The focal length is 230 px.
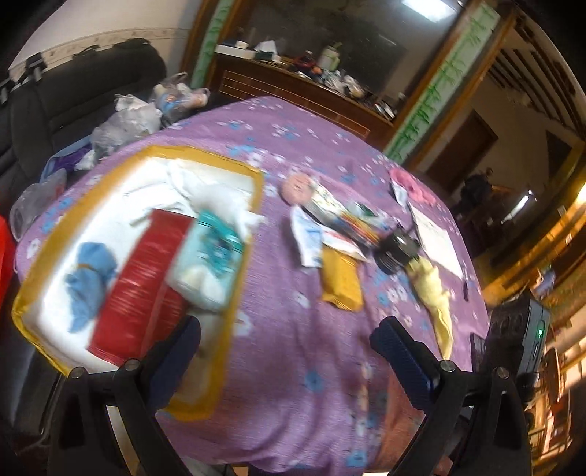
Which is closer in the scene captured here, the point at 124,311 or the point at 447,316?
the point at 124,311

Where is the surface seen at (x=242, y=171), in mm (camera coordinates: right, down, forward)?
(-66, -114, 298)

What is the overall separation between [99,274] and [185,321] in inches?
4.88

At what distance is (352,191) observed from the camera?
41.9 centimetres

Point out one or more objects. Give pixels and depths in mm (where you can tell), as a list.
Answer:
- yellow-edged box [256, 190]: 280 mm
- teal tissue pack [209, 260]: 172 mm
- red pack [143, 278]: 157 mm
- wooden cabinet [293, 92]: 1066 mm
- white soft toy [216, 198]: 220 mm
- blue cloth [90, 278]

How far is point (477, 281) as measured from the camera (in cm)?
50.6

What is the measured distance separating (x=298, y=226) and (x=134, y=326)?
0.205 meters

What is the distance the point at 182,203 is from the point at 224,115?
33.3cm

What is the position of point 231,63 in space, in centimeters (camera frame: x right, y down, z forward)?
(-36.4, -118.9, 100.4)

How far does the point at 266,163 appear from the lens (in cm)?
37.1

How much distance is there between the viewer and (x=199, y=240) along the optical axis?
174 mm

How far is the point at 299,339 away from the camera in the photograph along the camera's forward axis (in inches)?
8.56

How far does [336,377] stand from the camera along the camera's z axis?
201mm

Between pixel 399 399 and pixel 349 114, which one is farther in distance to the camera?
pixel 349 114

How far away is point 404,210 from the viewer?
52.0 centimetres

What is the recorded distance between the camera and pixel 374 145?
1.212 metres

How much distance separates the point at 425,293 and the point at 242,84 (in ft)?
4.761

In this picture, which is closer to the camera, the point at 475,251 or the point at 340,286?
the point at 340,286
